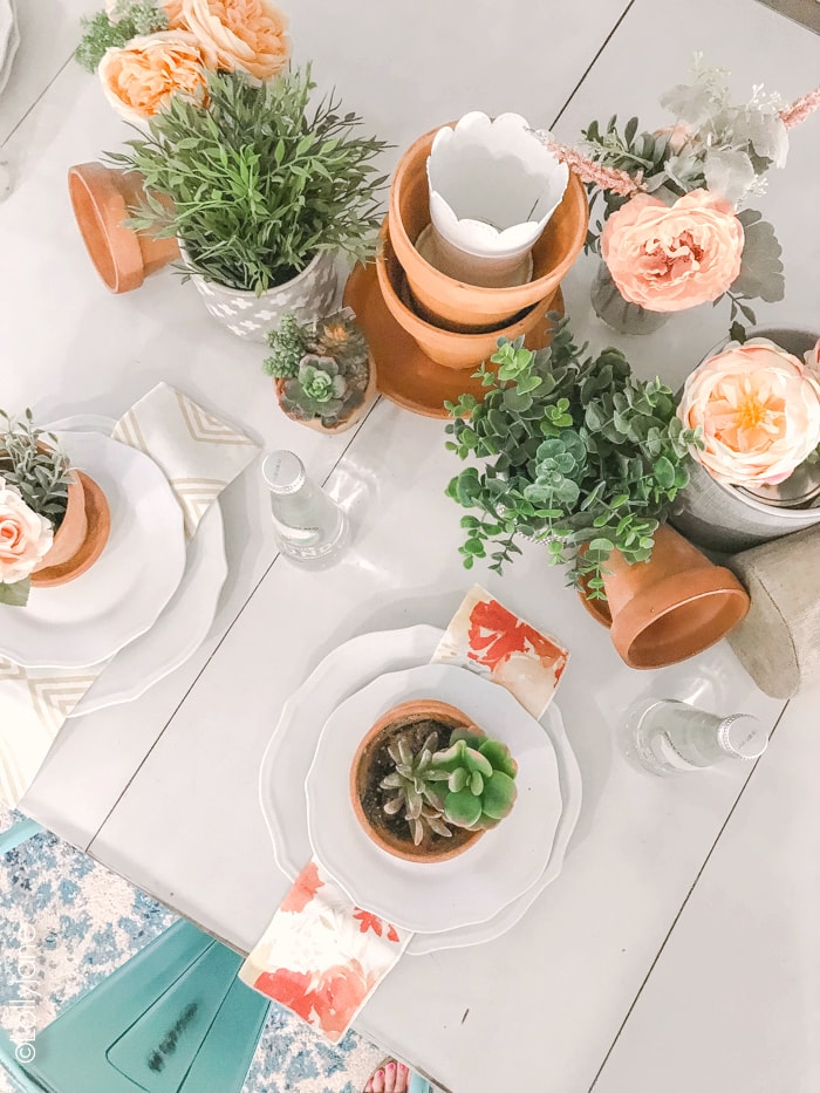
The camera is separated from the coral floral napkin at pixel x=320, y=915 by 942 mm.
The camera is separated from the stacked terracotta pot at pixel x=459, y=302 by 813 mm.
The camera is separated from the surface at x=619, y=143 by 814 mm.
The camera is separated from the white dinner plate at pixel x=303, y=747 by 966 mm.
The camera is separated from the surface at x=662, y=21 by 1071 mm.
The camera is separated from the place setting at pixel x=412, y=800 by 887 mm.
